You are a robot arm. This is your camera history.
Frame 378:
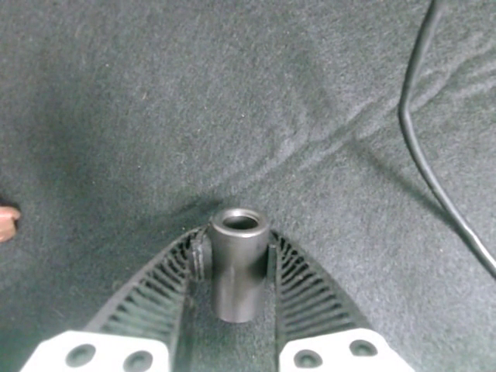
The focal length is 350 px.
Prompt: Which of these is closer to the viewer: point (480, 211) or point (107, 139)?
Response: point (480, 211)

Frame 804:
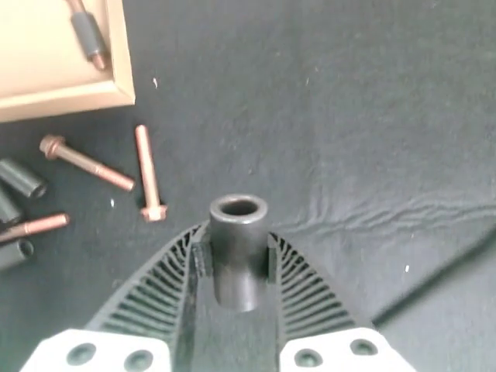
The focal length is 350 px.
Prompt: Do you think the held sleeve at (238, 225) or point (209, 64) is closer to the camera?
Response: held sleeve at (238, 225)

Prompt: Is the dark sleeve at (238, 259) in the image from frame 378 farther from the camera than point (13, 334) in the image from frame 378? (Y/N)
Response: N

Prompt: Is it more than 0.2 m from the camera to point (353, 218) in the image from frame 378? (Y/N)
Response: N

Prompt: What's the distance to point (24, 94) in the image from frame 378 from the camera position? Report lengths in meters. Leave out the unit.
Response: 0.151

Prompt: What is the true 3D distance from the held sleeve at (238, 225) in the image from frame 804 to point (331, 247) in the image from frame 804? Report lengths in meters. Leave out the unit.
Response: 0.178

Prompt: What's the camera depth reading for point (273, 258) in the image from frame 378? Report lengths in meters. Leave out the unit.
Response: 0.116

